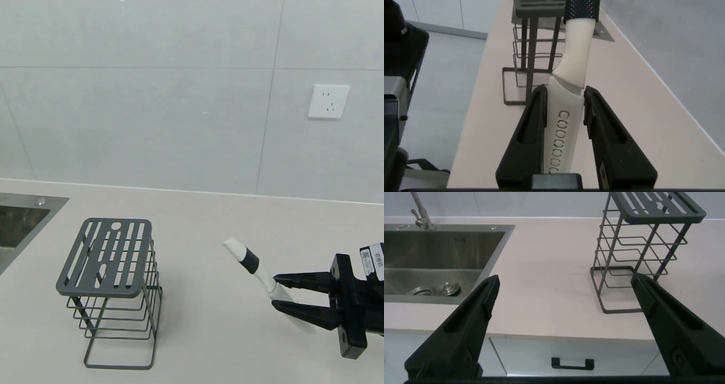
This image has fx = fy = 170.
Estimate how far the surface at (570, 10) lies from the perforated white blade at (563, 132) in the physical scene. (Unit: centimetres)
7.7 centimetres
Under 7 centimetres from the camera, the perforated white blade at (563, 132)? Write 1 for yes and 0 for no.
0
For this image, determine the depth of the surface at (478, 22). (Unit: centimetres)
163.8 centimetres
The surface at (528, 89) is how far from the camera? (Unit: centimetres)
35.1 centimetres
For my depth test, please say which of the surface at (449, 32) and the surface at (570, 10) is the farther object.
the surface at (449, 32)
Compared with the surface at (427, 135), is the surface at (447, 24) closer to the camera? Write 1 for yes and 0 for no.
0
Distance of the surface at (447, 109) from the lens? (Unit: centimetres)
115.7 centimetres
